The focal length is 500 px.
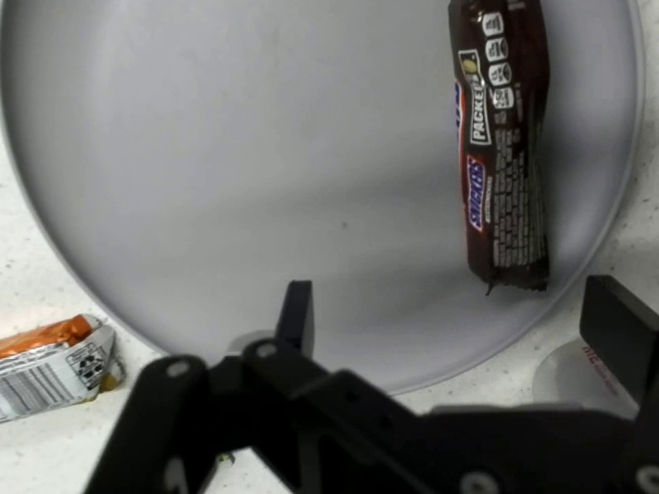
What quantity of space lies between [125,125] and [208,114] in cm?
3.8

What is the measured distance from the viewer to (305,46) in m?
0.210

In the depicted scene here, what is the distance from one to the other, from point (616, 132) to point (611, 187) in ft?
0.077

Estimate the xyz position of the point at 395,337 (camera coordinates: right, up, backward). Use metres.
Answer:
(0.033, -0.045, -0.251)

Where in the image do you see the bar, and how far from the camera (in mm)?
(500, 151), 188 mm

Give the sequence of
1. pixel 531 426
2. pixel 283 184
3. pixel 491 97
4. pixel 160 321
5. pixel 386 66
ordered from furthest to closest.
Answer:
1. pixel 160 321
2. pixel 283 184
3. pixel 386 66
4. pixel 491 97
5. pixel 531 426

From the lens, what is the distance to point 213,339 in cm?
25.9

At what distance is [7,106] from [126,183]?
56 millimetres

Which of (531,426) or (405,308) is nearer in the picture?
(531,426)

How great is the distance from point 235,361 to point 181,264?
0.140 metres

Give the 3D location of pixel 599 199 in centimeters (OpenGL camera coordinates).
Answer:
(11.9, 2.1, -21.6)

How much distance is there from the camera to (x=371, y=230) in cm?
23.5

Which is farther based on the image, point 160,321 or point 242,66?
point 160,321

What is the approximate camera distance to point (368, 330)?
0.252 m

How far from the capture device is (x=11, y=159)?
0.228m

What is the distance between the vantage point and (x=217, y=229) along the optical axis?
0.241 meters

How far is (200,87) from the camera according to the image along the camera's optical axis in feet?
0.719

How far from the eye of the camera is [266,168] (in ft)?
0.752
